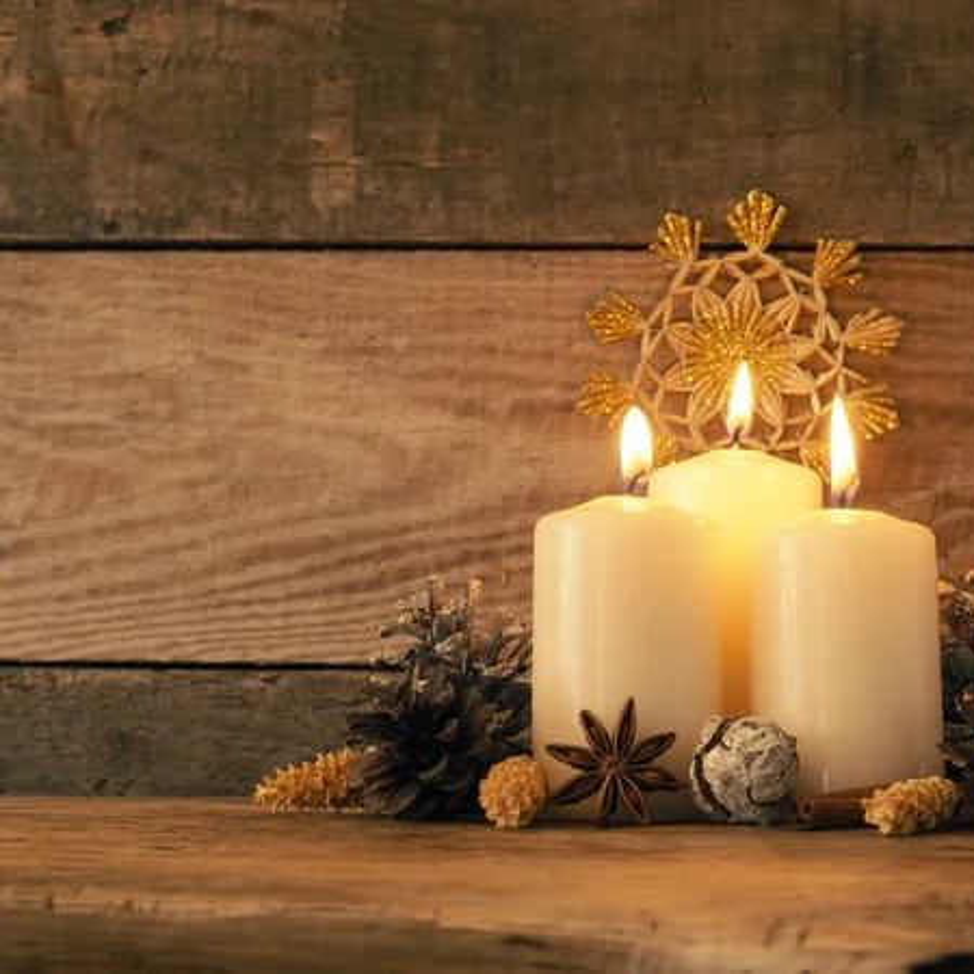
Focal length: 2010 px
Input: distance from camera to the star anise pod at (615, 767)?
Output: About 60.4 centimeters
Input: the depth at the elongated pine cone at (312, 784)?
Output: About 64.1 centimeters
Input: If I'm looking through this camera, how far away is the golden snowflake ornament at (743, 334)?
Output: About 78.1 centimeters
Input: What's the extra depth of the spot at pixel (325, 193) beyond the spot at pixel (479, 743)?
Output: About 17.6 centimeters
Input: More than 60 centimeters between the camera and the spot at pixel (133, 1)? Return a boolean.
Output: True
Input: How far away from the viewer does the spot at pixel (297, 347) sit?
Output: About 79.7 centimeters
